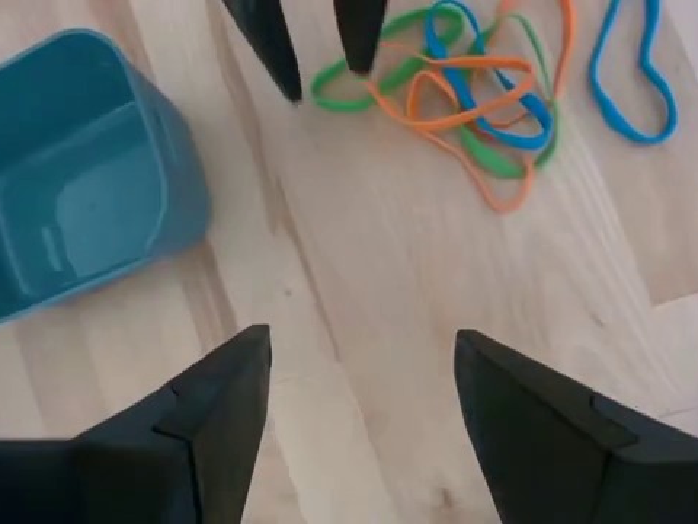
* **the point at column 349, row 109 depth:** 0.233 meters
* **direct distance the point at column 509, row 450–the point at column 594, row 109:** 0.183 meters
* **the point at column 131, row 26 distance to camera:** 0.255 meters
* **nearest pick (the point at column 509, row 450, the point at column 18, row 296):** the point at column 509, row 450
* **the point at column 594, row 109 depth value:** 0.214 meters
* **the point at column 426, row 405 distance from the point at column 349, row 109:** 0.149 meters
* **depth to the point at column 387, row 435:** 0.231 meters
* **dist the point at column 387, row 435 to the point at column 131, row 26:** 0.259 meters
